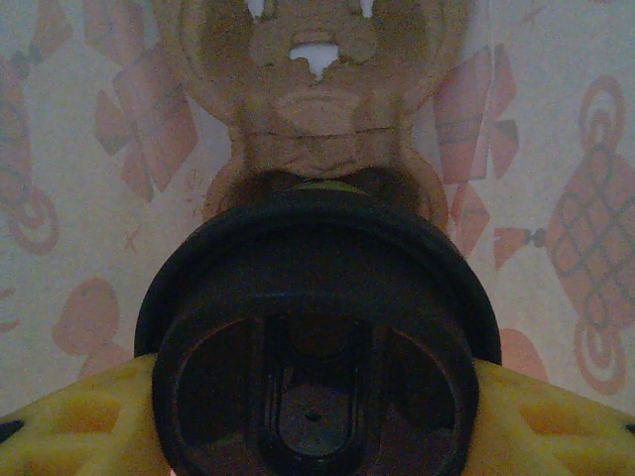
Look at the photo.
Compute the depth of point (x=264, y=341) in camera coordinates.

around 76 mm

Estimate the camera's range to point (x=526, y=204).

around 149 mm

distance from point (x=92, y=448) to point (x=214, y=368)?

around 22 mm

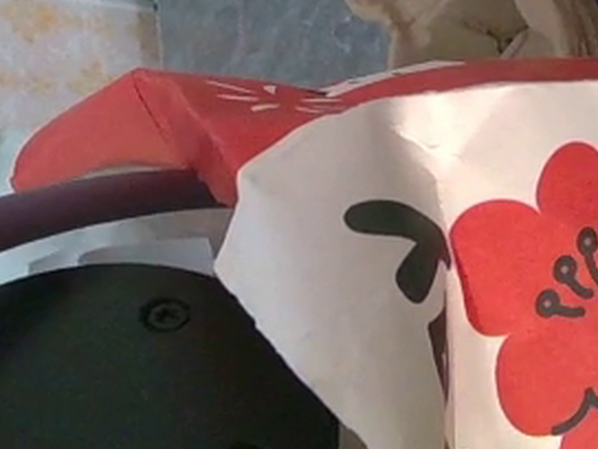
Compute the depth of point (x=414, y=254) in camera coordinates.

around 94 mm

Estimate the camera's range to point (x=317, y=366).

around 83 mm

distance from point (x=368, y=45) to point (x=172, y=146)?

around 438 mm

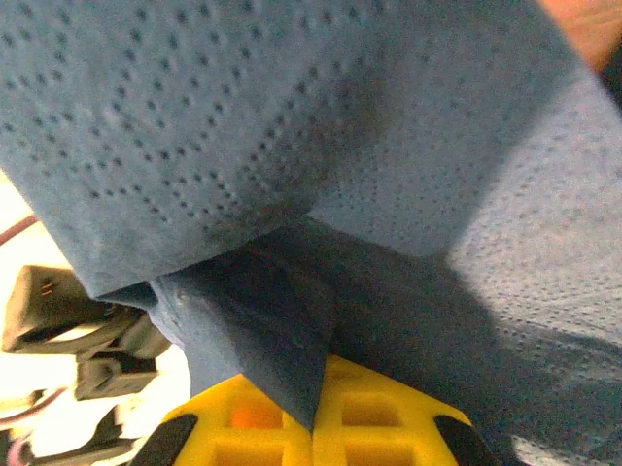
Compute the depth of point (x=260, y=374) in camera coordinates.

around 66 mm

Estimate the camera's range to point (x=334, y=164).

around 63 mm

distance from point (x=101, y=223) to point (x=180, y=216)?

around 14 mm

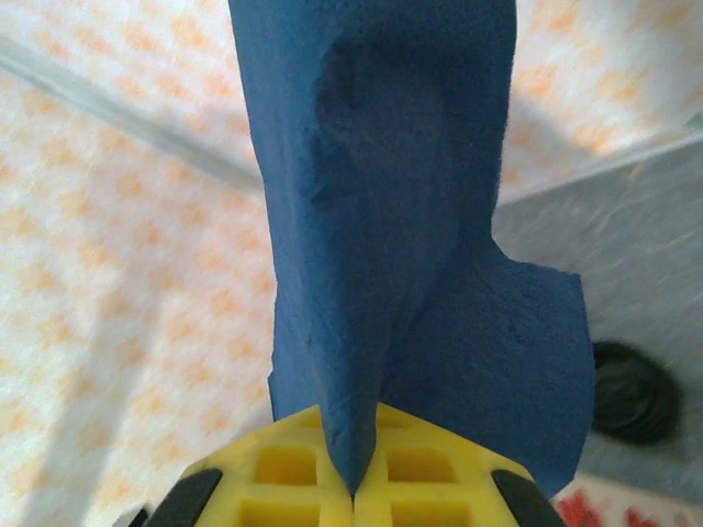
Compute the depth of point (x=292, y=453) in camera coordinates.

around 71 mm

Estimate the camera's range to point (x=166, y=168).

around 842 mm

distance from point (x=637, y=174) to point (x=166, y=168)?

around 793 mm

